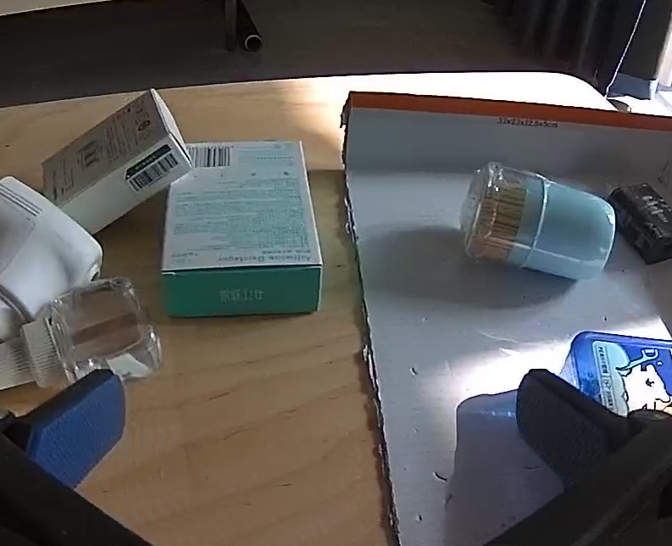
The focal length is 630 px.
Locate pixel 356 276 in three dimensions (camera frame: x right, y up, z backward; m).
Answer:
(0.010, -0.002, -0.298)

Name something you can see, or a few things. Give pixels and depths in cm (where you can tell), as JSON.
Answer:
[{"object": "flat blue floss-pick tin", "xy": [635, 373], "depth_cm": 22.3}, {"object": "pale blue toothpick jar", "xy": [536, 225], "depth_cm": 27.7}, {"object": "wooden table", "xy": [240, 415], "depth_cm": 24.0}, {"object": "teal carton", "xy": [240, 229], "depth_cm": 27.2}, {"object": "shallow cardboard tray", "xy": [528, 144], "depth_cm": 35.5}, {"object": "clear plastic bottle", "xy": [96, 334]}]

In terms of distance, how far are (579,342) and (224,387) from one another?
0.14 meters

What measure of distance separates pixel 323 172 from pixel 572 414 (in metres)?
0.27

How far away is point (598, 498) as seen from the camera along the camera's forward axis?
7.3cm

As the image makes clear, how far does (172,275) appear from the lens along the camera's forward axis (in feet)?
0.83

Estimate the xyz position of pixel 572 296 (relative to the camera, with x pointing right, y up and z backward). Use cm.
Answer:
(11.5, -1.2, -29.5)

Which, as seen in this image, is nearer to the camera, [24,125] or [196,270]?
[196,270]

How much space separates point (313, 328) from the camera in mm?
274

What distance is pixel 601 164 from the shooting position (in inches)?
14.43

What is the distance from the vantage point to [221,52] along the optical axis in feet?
4.12

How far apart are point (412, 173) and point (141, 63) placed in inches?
40.36

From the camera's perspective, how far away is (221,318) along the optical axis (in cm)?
27.4

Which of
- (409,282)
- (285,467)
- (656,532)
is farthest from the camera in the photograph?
(409,282)

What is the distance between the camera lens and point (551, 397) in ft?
0.39

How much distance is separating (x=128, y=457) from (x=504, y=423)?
146 millimetres

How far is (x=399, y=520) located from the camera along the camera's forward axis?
0.21 m

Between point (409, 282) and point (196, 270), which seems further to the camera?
point (409, 282)
